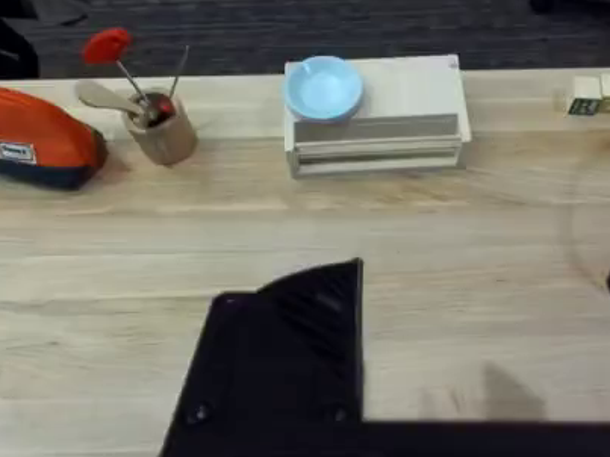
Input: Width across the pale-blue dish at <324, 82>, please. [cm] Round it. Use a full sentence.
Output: The real width of the pale-blue dish at <324, 82> is roughly 8 cm.
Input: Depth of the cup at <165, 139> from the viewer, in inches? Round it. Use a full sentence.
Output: The distance between the lens and the cup at <165, 139> is 22 in.
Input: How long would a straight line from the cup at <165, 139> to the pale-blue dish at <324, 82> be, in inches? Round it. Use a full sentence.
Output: Between the cup at <165, 139> and the pale-blue dish at <324, 82>, the distance is 7 in.
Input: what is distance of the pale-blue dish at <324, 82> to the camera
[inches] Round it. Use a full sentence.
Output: The camera sees the pale-blue dish at <324, 82> at a depth of 22 in.
